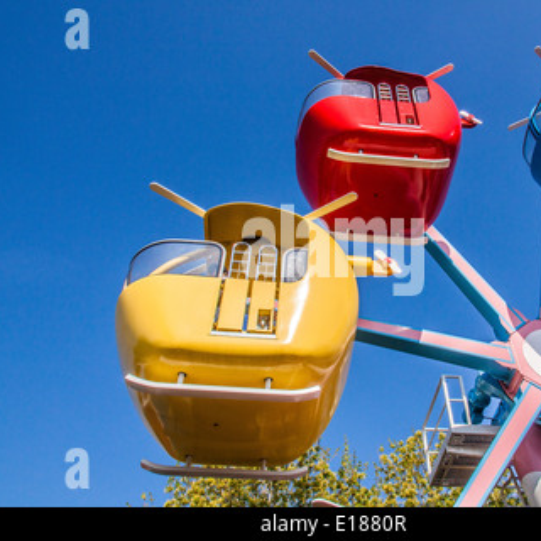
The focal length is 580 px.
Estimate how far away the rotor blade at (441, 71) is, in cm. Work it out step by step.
Opposite edges: (426, 78), (453, 64)
True size ≈ 41.3 cm
Apparent size = √((453 − 426)² + (78 − 64)²) = 30 px
Depth = focal length × true size ÷ apparent size = 580 × 41.3 ÷ 30 = 798.5 cm
